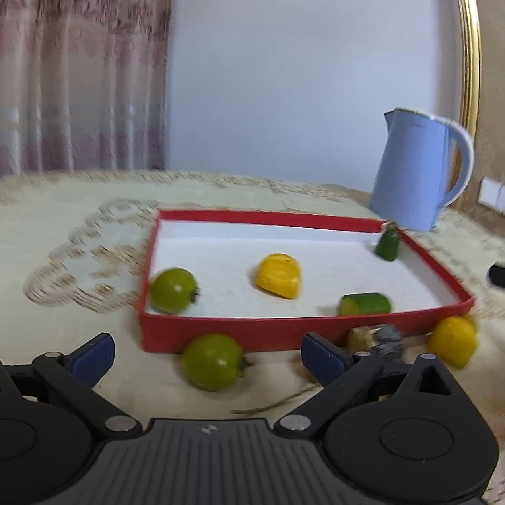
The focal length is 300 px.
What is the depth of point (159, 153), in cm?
134.6
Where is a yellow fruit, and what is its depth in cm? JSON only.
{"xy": [453, 345], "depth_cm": 17.8}
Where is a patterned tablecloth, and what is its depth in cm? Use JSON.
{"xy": [12, 255], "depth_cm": 29.1}
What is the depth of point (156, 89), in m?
1.186
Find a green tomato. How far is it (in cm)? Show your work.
Location: (173, 289)
Edges: (154, 309), (191, 273)
Size in the image = √((191 − 154)² + (309 − 273)²) = 52 px
Physical size ≈ 3.9 cm
Depth = focal length × physical size ÷ size in the image = 300 × 3.9 ÷ 52 = 22.5 cm
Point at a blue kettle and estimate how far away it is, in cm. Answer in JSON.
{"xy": [418, 169], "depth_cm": 43.4}
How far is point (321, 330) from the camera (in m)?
0.189
